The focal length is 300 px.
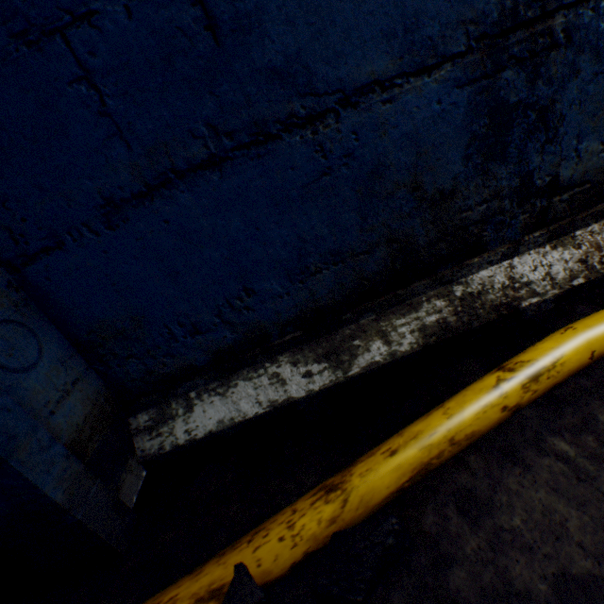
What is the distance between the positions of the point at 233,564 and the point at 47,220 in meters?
0.76

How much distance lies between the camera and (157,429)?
0.84m

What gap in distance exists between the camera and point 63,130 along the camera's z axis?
23.4 inches

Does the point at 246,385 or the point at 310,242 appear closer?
the point at 310,242

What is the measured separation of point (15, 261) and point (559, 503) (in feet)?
3.67

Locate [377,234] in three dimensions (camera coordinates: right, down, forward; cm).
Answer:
(19, -17, 75)

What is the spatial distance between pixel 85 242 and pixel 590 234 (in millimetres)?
1236

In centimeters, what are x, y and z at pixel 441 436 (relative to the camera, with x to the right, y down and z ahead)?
(25, 24, 54)

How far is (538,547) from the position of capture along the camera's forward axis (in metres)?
0.41

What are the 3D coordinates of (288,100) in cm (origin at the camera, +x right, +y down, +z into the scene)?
(-3, -41, 62)

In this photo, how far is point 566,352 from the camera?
23.2 inches

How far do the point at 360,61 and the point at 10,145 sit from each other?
713mm

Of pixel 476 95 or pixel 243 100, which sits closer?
pixel 243 100

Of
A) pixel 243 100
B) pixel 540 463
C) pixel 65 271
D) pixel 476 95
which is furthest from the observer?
pixel 65 271

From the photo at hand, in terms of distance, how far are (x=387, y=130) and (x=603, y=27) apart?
1.60ft

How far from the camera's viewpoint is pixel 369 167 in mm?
686

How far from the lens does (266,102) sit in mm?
615

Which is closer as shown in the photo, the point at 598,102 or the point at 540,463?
the point at 540,463

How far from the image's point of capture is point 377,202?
72cm

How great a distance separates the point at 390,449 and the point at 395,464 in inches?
1.0

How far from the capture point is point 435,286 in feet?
2.63

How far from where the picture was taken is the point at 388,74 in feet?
2.03

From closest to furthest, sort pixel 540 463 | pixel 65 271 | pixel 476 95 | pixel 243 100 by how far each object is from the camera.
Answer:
1. pixel 540 463
2. pixel 243 100
3. pixel 476 95
4. pixel 65 271
